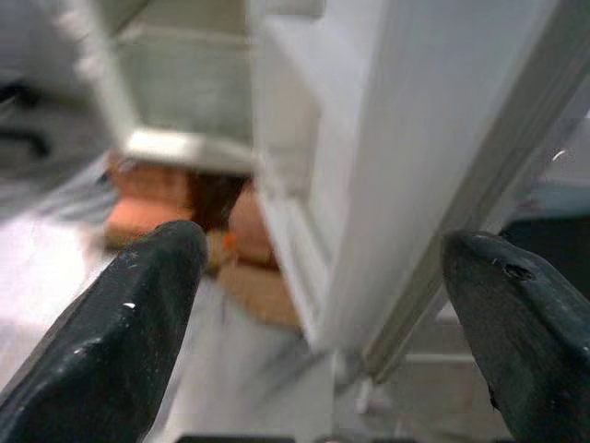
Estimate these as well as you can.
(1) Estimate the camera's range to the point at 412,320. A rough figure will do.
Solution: It's 41 centimeters away.
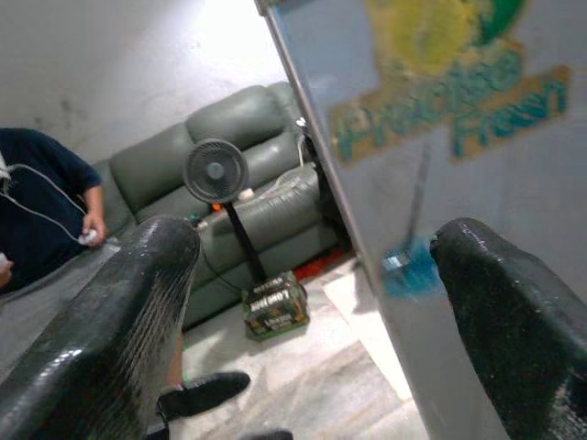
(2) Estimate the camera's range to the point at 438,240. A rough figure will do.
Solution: It's 10 centimeters away.
